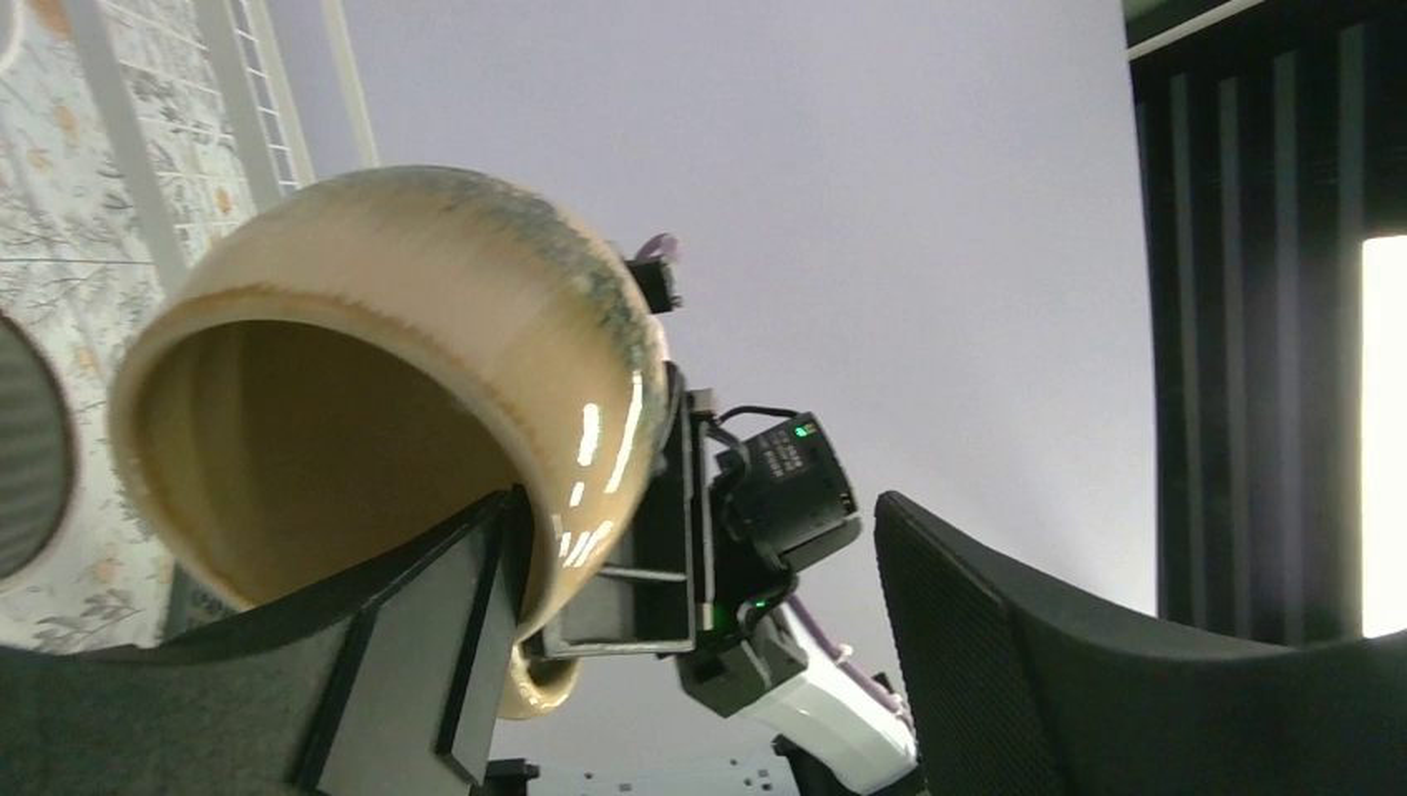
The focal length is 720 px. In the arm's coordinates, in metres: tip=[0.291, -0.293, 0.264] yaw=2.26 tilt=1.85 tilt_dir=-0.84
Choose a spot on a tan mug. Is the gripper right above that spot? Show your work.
Tan mug: at (447, 299)
Spot straight below the gripper: (624, 511)
Gap right in the image ≈ -0.014 m
Gap up in the image ≈ -0.049 m, ignoring height (the point only appears above the landing spot because of the viewpoint)
Image right, in the arm's axes = (cos(yaw), sin(yaw)) = (cos(2.26), sin(2.26)) = (-0.636, 0.772)
Image up, in the arm's axes = (-sin(yaw), cos(yaw)) = (-0.772, -0.636)
Move = gap right · image right + gap up · image up = -0.014 · (-0.636, 0.772) + (-0.049) · (-0.772, -0.636) = (0.047, 0.020) m
Goal = tip + move = (0.291, -0.293) + (0.047, 0.020) = (0.338, -0.273) m
Length of the move = √(0.047² + 0.020²) = 0.051 m
Lined up (within 0.02 m)? 0.051 ≥ 0.02, so no
